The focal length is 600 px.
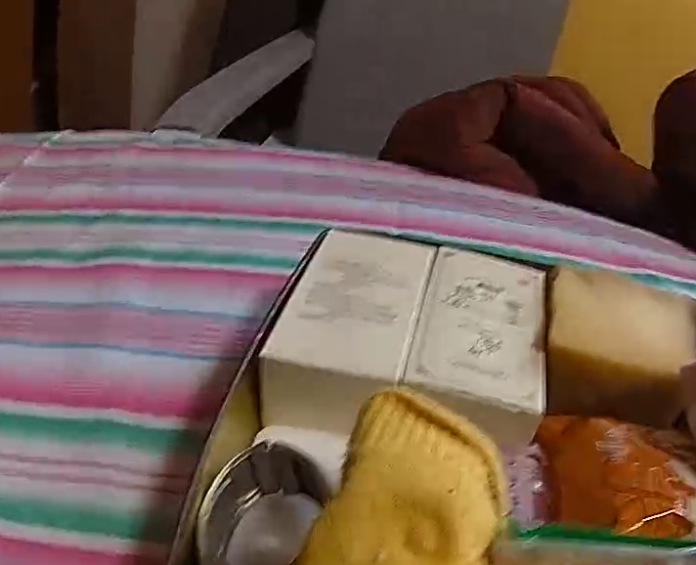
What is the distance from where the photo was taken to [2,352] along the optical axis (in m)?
0.272

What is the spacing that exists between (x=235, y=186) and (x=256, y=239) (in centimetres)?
7.9

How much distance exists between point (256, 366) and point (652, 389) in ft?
0.494

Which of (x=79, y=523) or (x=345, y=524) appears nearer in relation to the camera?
(x=345, y=524)

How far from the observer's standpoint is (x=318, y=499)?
0.602 ft

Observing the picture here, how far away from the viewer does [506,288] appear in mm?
254

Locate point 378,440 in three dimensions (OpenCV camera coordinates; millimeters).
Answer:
(7, 38, 144)

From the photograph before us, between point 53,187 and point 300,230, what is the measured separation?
8.17 inches

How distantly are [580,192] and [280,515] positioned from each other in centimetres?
40.8

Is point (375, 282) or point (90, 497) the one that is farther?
point (375, 282)

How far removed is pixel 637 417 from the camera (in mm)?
213

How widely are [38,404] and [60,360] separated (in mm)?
29

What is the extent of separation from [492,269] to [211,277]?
15.5 cm

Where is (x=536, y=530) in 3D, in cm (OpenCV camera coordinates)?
(4.5, 6.0, 13.2)

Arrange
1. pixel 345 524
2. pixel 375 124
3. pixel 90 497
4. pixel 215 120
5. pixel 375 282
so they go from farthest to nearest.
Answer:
pixel 375 124 → pixel 215 120 → pixel 375 282 → pixel 90 497 → pixel 345 524

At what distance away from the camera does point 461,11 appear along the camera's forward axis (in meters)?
0.879

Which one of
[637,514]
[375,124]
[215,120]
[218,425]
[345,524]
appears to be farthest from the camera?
[375,124]

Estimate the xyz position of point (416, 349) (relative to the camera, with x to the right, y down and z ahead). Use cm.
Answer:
(2.5, 2.4, 21.3)

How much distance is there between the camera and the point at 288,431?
0.206 meters

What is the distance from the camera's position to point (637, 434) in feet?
0.597

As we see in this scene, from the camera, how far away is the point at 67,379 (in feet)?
0.850

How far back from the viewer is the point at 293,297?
232mm

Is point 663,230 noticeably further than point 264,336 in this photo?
Yes
